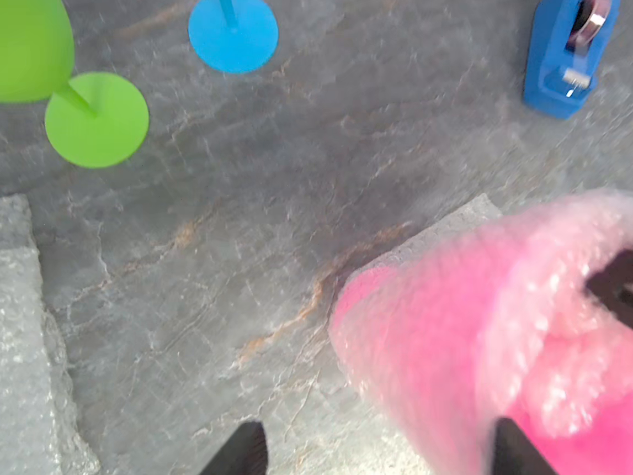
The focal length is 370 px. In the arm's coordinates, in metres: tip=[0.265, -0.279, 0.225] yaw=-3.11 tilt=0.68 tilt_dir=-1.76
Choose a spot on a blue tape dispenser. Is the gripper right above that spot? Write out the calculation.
Blue tape dispenser: pixel (569, 44)
Spot straight below the gripper: (319, 352)
Gap right in the picture ≈ 0.218 m
Gap up in the picture ≈ 0.253 m
Picture right, in the arm's axes = (cos(yaw), sin(yaw)) = (cos(-3.11), sin(-3.11)) = (-1.000, -0.032)
Picture up, in the arm's axes = (-sin(yaw), cos(yaw)) = (0.032, -1.000)
Move = gap right × picture right + gap up × picture up = 0.218 × (-1.000, -0.032) + 0.253 × (0.032, -1.000) = (-0.210, -0.260) m
Target = tip + move = (0.265, -0.279) + (-0.210, -0.260) = (0.055, -0.539) m
Length of the move = √((-0.210)² + (-0.260)²) = 0.334 m
Lined up (within 0.02 m)? 0.334 ≥ 0.02, so no
